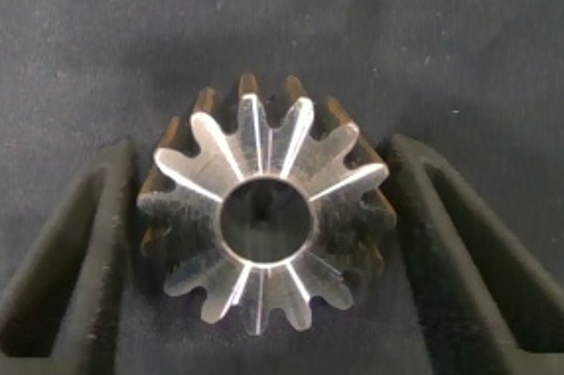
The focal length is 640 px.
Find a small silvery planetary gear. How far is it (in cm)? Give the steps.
Location: (271, 222)
Edges: (161, 146), (368, 270)
Apparent span = sqrt((368 - 161)^2 + (270 - 146)^2) = 241 px
Real span: about 4.1 cm
Distance from the camera = focal length * real span / apparent span = 640 * 4.1 / 241 = 10.9 cm
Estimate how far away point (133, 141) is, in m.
0.128
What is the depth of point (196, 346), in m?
0.143
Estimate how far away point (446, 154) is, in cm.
12.6
